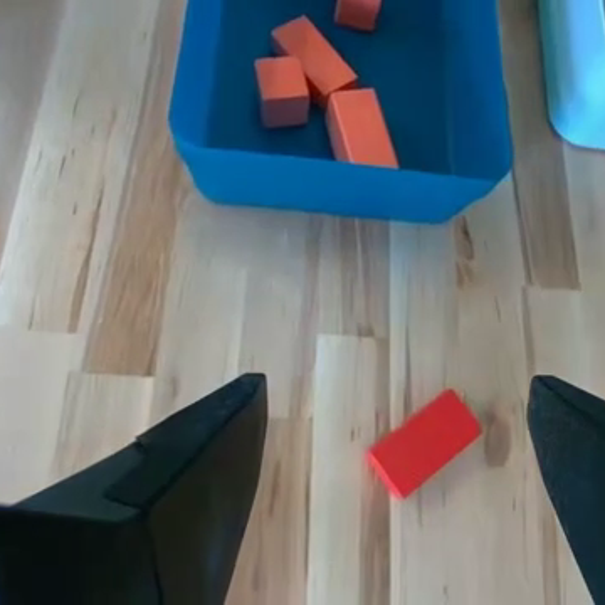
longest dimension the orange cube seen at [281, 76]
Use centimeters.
4.0 cm
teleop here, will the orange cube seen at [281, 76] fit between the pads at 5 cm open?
yep
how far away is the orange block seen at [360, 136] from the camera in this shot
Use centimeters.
33.4 cm
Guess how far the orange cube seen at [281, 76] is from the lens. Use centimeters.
33.6 cm
